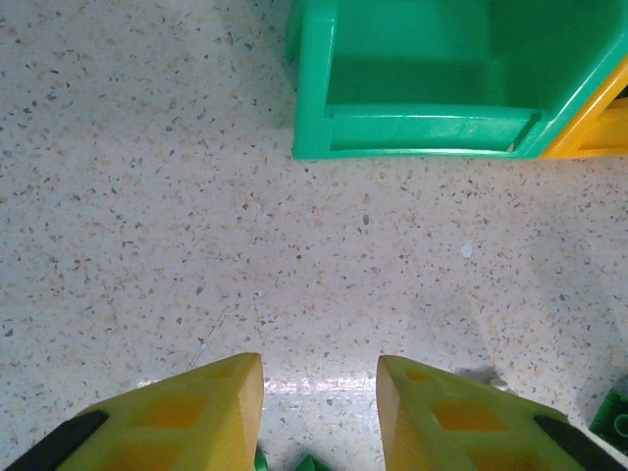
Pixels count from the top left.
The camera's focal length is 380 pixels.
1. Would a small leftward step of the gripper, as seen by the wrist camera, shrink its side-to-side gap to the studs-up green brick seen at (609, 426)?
No
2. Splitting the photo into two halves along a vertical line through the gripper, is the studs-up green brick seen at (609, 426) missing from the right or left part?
Left
